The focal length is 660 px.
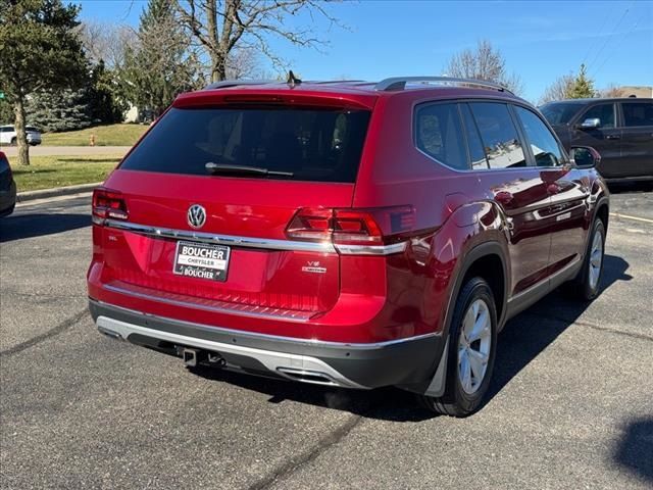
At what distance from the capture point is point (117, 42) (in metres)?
73.1

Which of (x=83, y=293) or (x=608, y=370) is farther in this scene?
(x=83, y=293)

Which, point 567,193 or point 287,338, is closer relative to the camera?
point 287,338

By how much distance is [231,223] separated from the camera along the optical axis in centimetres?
310

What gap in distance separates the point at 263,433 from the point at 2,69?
19.9 m

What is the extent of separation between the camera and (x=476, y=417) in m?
3.70

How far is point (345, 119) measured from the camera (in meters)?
3.24

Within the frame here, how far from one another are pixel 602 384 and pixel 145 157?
3.10 metres

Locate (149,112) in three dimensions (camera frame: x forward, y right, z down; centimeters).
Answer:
(6462, -1728, -1290)

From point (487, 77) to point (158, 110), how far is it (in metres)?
33.0

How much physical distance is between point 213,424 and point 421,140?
187 centimetres

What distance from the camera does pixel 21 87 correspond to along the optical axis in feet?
68.0

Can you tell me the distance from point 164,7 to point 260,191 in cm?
1748

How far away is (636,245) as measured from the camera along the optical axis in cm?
891

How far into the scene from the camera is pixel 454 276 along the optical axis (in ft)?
10.8

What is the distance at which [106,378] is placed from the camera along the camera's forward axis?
13.7 ft

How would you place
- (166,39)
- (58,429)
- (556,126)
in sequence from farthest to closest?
(166,39)
(556,126)
(58,429)

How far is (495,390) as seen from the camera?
13.3ft

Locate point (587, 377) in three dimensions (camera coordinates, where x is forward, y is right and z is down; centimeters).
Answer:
(429, 169, 86)

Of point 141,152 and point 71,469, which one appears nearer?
point 71,469

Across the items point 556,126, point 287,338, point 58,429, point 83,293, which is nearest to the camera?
point 287,338

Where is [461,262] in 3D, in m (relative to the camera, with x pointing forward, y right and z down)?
(3.37, 0.69, 0.09)

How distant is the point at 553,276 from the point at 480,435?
6.16 ft
